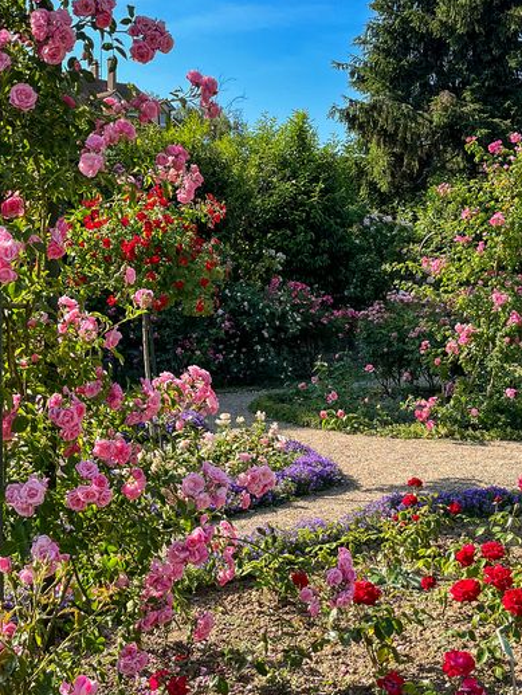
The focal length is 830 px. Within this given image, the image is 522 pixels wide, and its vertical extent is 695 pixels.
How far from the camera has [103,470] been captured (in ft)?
7.36

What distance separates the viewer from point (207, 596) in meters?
3.87

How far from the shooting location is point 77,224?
8.29 ft

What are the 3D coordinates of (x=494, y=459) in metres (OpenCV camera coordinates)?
(1.85, 0.89, 6.45)

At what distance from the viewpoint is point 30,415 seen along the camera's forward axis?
7.19ft

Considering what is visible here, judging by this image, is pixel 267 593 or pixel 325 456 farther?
pixel 325 456

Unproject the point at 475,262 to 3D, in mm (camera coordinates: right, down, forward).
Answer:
(2050, -811, 7847)

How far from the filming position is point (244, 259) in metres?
12.1

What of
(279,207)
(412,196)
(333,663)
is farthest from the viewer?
(412,196)

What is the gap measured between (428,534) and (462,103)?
15049 mm

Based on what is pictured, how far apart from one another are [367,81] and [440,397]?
12418 millimetres

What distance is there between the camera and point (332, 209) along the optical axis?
42.4ft

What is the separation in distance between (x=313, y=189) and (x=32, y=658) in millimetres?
11297

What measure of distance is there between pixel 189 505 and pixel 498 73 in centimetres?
1746

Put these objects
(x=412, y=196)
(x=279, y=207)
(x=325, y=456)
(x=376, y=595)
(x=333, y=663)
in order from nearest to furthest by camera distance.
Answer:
1. (x=376, y=595)
2. (x=333, y=663)
3. (x=325, y=456)
4. (x=279, y=207)
5. (x=412, y=196)

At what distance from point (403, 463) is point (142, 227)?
9.31 feet

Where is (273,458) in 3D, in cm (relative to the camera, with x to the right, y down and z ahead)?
(9, 77, 572)

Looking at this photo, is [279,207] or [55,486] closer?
[55,486]

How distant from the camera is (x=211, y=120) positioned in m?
2.43

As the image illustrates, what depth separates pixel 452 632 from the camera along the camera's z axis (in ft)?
10.4

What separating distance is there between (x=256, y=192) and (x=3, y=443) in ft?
35.8

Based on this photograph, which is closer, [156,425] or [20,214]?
[20,214]

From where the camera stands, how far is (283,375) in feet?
34.4
